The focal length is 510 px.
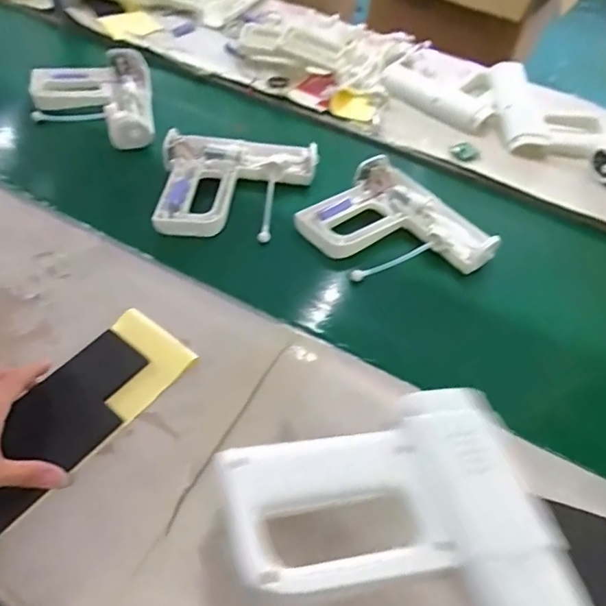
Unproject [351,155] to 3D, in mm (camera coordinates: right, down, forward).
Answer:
(74, -226, 779)

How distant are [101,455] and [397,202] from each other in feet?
1.613

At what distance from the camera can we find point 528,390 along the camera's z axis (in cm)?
66.9

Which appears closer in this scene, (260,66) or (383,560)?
(383,560)

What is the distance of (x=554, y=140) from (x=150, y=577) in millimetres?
868

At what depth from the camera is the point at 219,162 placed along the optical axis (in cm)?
73.2

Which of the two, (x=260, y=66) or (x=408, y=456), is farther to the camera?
(x=260, y=66)

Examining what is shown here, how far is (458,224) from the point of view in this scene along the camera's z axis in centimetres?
70.7

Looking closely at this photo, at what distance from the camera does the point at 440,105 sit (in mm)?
880

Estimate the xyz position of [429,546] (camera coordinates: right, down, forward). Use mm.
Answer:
(72, 138, 290)

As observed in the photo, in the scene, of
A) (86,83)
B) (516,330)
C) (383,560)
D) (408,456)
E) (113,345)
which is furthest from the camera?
(86,83)

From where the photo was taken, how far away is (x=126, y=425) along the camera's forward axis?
48.9 cm

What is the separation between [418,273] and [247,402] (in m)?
0.294

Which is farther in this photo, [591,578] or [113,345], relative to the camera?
[113,345]

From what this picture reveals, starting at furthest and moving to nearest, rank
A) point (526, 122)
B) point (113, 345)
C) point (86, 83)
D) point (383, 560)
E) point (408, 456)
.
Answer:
point (526, 122)
point (86, 83)
point (113, 345)
point (408, 456)
point (383, 560)

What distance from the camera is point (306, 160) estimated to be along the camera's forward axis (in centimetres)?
74.2

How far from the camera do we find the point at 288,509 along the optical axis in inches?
12.51

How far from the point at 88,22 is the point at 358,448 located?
3.518 feet

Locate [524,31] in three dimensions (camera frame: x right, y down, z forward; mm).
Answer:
(601, -737, 1386)

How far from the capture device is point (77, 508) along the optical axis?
1.455 feet

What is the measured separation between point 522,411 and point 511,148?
43.3 centimetres

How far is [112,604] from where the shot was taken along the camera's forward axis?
40.1 cm

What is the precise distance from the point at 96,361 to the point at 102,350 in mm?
14
